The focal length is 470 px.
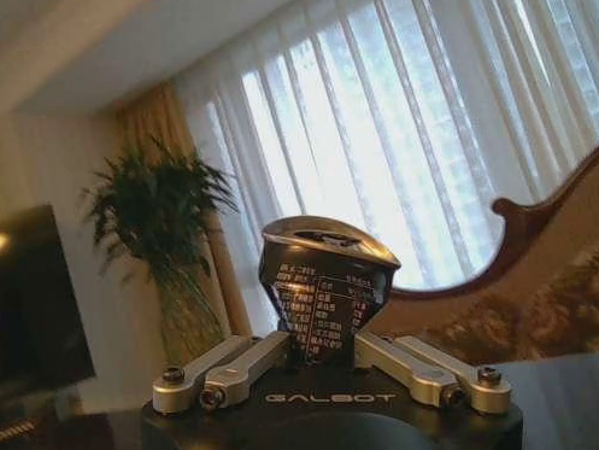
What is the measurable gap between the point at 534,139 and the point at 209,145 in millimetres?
1854

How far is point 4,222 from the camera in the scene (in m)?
2.281

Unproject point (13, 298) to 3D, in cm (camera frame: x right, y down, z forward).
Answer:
(-138.1, 35.5, 224.5)

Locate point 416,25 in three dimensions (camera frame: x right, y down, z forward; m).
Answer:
(0.569, -0.971, 2.282)

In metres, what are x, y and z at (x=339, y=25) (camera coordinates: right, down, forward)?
(0.210, -1.054, 2.474)

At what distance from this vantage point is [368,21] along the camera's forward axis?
2.395m

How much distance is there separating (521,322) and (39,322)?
2130mm

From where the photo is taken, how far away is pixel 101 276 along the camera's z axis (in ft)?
9.099

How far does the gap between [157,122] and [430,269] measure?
1887 millimetres

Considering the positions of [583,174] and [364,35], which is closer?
[583,174]

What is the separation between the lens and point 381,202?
8.045 feet

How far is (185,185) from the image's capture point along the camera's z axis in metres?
2.208

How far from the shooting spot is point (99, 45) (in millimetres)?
2205

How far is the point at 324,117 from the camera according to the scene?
256.5 cm

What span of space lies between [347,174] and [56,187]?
5.456ft

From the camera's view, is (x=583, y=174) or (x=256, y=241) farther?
(x=256, y=241)

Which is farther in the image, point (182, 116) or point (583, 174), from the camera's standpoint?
point (182, 116)

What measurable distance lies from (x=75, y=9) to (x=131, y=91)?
71.1 centimetres

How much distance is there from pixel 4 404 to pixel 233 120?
1920 mm

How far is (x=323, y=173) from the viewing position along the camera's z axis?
2600mm

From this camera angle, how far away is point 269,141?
2765mm
